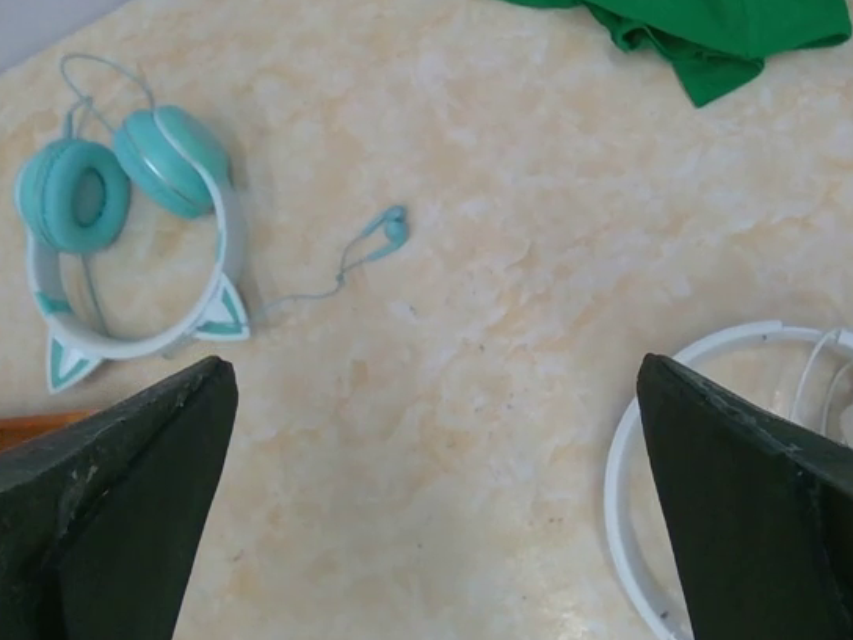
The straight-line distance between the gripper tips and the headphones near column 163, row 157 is 401 millimeters.
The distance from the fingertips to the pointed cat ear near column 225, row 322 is 369 millimeters.
